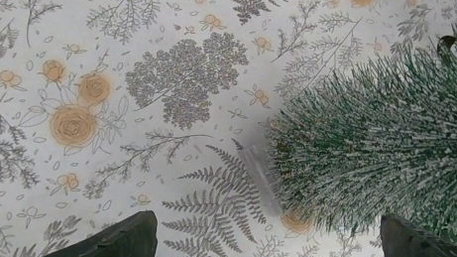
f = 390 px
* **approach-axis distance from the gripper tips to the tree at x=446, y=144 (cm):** 4
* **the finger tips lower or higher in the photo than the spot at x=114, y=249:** higher
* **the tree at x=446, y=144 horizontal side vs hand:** right
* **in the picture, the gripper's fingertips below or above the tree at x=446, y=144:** below
